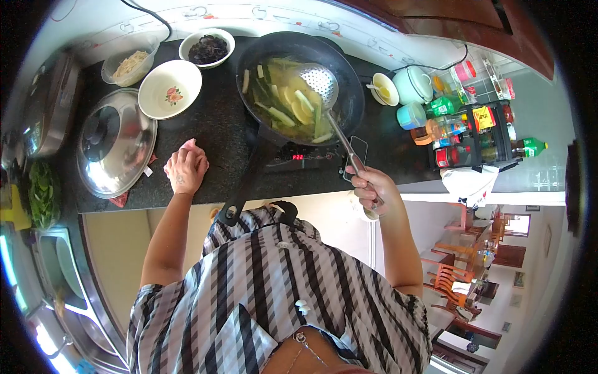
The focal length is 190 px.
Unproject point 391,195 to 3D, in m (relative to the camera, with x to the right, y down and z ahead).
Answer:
(0.200, 0.014, 0.333)

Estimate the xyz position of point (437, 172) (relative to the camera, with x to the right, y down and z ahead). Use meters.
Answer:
(0.812, -0.089, 0.807)

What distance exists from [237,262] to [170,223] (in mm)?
244

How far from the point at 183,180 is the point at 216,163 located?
0.110m

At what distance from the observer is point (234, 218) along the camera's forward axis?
0.329m

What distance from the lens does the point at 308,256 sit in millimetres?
244

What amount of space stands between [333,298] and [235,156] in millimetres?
434

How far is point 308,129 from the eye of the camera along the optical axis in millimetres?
467

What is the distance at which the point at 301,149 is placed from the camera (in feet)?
1.686

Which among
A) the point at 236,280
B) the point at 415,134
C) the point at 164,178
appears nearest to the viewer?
the point at 236,280

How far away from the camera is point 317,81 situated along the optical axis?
470 mm

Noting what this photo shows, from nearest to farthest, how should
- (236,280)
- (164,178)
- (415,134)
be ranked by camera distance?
1. (236,280)
2. (164,178)
3. (415,134)

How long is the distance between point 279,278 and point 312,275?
4.4cm

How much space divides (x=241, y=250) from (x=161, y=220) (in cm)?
25.5

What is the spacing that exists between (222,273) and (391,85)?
2.913 ft

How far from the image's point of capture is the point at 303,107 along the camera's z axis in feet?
1.498

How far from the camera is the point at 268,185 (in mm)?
544

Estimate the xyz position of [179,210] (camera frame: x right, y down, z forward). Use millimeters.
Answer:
(-244, 49, 380)

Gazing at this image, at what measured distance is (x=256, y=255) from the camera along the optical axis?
223mm

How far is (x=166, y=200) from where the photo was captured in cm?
43.9

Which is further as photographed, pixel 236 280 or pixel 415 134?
pixel 415 134

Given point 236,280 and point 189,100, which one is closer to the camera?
point 236,280
